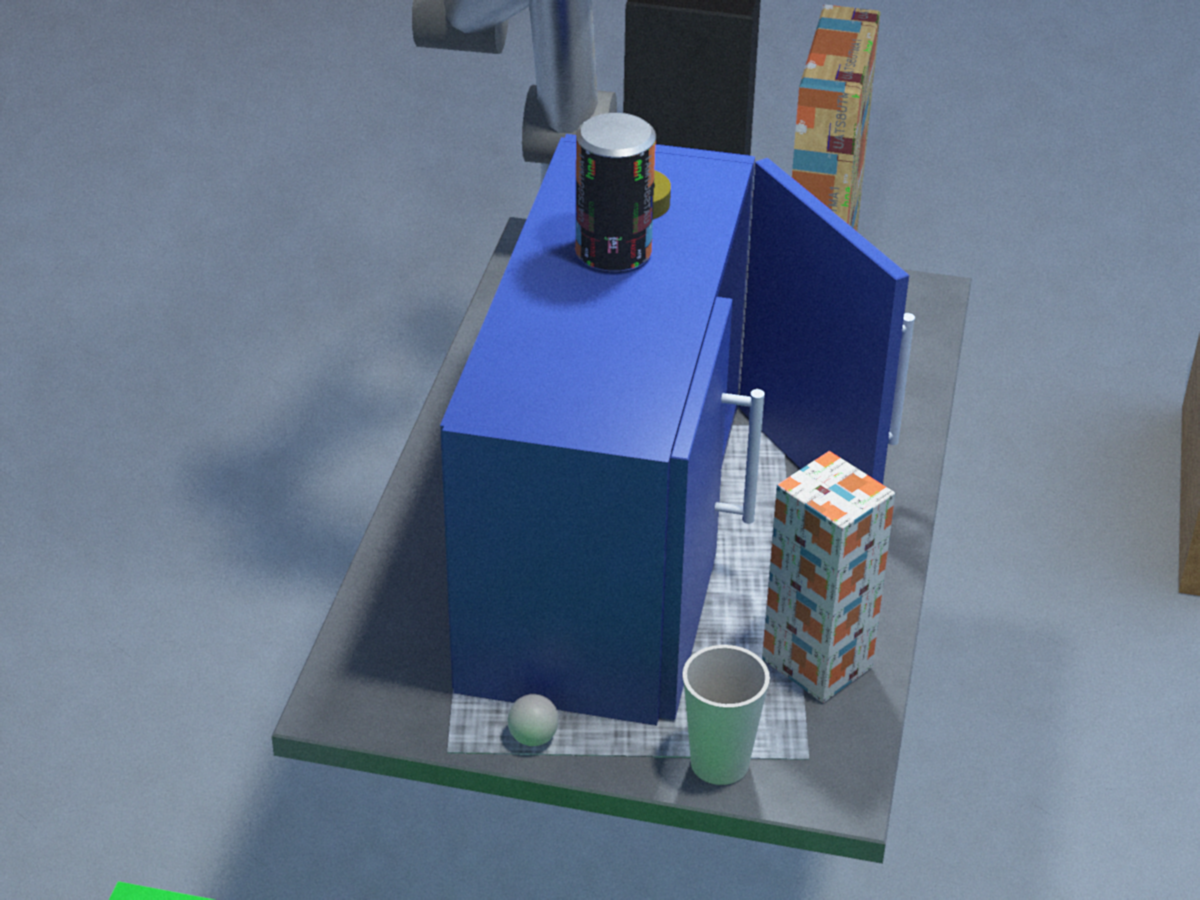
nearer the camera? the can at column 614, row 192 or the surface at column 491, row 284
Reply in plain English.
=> The closer one is the can at column 614, row 192.
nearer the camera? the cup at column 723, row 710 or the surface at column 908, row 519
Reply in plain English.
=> The closer one is the cup at column 723, row 710.
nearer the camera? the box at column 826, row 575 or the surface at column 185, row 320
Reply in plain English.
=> The closer one is the box at column 826, row 575.
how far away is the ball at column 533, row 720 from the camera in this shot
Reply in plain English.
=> Maybe 178 cm.
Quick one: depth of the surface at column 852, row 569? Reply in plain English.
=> Around 177 cm.
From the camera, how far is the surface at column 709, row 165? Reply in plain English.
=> It's roughly 197 cm from the lens.
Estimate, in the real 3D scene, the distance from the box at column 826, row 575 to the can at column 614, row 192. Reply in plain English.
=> Best guess: 36 cm.
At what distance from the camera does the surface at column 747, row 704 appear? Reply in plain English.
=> About 171 cm.
